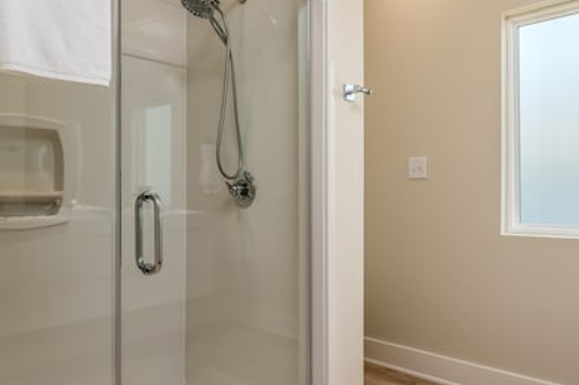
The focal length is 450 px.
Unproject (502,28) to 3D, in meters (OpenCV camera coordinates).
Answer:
(1.15, -0.88, 2.25)

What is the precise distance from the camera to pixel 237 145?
2073 mm

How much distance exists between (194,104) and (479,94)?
1.50m

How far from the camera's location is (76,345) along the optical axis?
2.12 meters

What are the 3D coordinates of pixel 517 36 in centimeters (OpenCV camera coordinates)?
(124, -85, 227)

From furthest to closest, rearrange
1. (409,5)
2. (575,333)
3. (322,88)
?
1. (409,5)
2. (575,333)
3. (322,88)

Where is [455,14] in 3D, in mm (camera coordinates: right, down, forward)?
(951, -1019, 2427)

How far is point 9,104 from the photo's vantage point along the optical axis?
6.27ft

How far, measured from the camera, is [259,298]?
6.46 feet

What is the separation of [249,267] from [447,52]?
1634mm

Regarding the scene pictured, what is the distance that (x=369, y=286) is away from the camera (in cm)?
288

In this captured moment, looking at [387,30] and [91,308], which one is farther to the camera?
[387,30]

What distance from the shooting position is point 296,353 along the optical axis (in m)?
1.79

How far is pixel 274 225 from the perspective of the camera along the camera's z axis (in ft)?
6.31

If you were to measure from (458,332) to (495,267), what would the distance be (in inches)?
17.4

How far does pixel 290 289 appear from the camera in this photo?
1.83 metres

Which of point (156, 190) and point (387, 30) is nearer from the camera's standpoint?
point (156, 190)

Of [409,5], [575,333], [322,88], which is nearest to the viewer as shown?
[322,88]

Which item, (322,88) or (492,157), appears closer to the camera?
(322,88)

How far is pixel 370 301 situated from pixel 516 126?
1.41 metres

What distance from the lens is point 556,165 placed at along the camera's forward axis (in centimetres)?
215

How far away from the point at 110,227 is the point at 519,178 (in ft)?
6.77

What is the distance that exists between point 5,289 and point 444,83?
234cm
